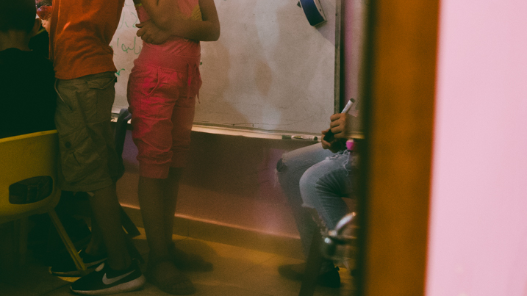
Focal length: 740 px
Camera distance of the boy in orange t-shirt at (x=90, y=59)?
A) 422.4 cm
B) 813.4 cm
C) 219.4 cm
C
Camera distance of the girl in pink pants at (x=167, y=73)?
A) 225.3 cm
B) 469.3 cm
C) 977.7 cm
A
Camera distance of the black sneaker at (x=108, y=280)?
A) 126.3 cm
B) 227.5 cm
B
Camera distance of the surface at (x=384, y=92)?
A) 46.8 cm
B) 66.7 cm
B
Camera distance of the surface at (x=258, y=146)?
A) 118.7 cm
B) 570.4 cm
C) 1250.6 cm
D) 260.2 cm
D
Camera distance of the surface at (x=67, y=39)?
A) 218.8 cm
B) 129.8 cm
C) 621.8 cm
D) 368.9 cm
A
